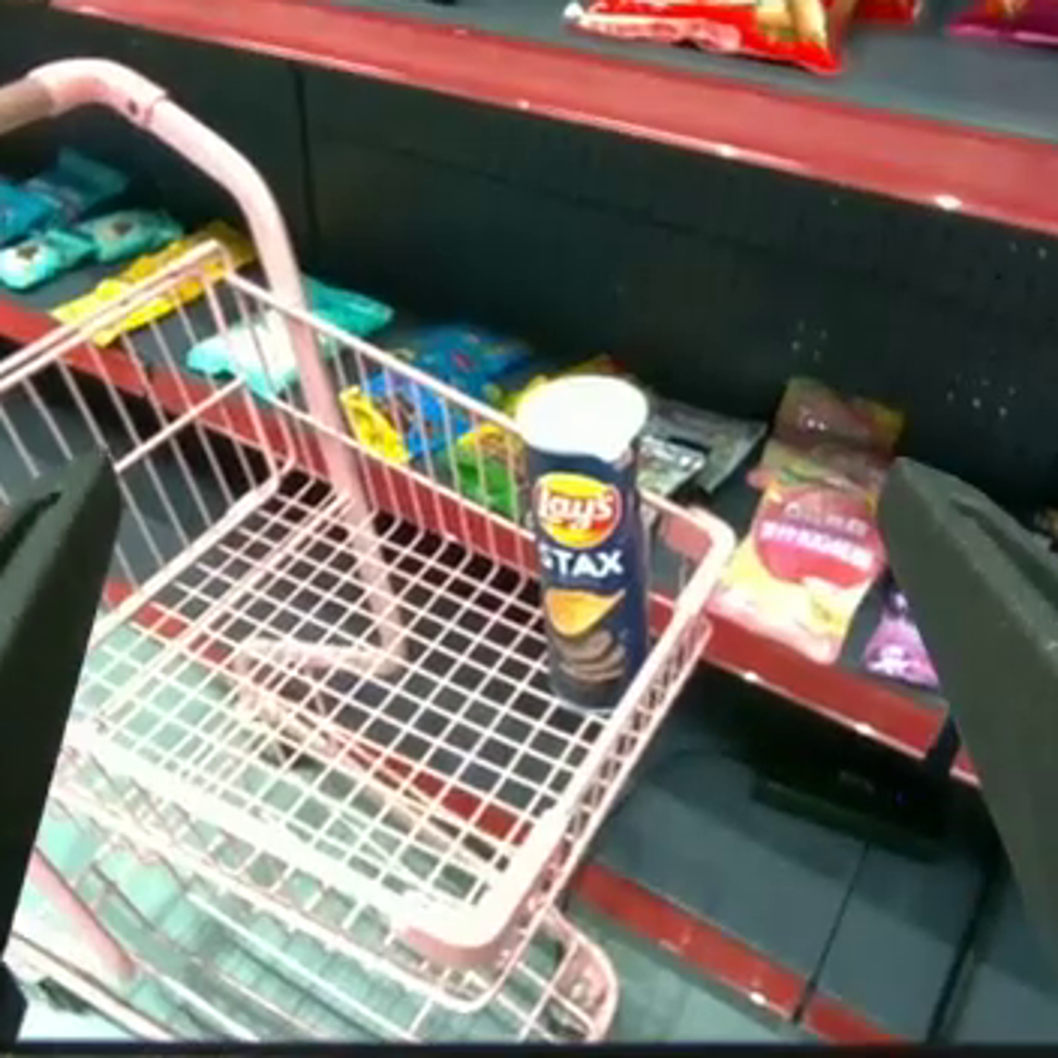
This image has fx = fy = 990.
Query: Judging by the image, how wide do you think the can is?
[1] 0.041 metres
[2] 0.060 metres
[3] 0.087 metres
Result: 2
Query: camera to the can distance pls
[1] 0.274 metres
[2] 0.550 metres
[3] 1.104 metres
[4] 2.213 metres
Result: 2
